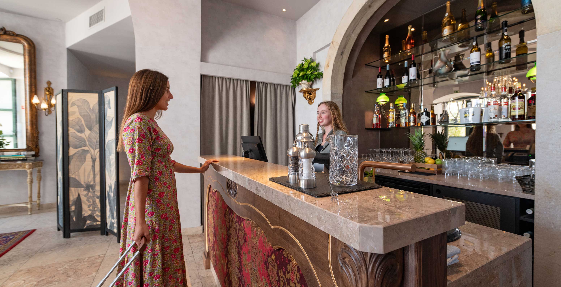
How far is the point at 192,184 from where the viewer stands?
3590 millimetres

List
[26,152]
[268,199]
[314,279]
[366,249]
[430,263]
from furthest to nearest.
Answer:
[26,152]
[268,199]
[314,279]
[430,263]
[366,249]

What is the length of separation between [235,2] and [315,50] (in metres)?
1.51

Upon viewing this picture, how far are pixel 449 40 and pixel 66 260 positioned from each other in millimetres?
5063

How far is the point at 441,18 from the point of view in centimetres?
326

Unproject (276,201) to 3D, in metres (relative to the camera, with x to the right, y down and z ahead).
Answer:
(-0.01, 0.22, 0.94)

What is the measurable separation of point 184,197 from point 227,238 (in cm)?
198

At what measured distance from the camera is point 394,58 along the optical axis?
11.5ft

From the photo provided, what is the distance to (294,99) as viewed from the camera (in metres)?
4.59

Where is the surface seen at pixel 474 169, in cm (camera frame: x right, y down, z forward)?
(196, 26, 253)

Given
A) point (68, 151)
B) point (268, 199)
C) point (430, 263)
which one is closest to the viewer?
point (430, 263)

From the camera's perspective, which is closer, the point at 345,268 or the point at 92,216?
the point at 345,268

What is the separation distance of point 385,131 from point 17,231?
5.70 meters

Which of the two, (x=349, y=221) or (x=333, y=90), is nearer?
(x=349, y=221)

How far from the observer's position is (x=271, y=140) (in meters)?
4.39

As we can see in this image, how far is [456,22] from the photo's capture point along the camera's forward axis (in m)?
3.19

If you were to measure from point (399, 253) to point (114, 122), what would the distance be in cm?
356

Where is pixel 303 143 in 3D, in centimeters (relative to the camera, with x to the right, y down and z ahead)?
(10, 0, 108)

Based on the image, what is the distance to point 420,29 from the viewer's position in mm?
3531

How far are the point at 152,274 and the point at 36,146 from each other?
513cm

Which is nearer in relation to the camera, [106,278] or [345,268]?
[345,268]

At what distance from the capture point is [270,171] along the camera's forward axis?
148 centimetres

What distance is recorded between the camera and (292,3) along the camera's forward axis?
405 centimetres
